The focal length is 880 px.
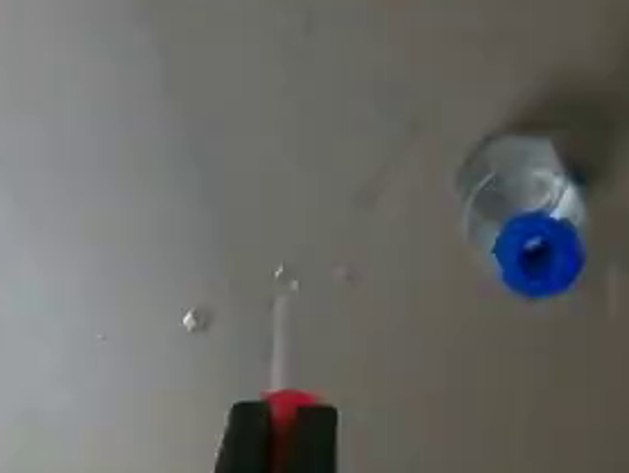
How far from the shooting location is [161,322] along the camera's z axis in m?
0.498

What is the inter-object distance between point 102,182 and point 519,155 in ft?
0.716

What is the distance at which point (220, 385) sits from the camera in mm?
510

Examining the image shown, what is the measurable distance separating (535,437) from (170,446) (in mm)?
209

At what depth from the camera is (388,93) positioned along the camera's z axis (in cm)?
44.2

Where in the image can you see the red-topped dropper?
[283, 376]

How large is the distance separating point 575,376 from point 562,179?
139 millimetres

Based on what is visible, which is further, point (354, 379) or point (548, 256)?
point (354, 379)

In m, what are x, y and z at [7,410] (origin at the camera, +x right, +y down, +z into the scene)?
(-0.178, 0.100, 0.526)

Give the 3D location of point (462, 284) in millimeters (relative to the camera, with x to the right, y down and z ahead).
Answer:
(80, 25, 477)

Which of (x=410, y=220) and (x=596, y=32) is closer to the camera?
(x=596, y=32)

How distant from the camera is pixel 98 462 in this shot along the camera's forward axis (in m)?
0.534

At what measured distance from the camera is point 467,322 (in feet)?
1.589

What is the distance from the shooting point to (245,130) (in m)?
0.454

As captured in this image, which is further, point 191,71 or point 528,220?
point 191,71

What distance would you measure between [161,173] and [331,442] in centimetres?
34.7

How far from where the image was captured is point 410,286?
479 millimetres

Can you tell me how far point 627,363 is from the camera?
0.486 m
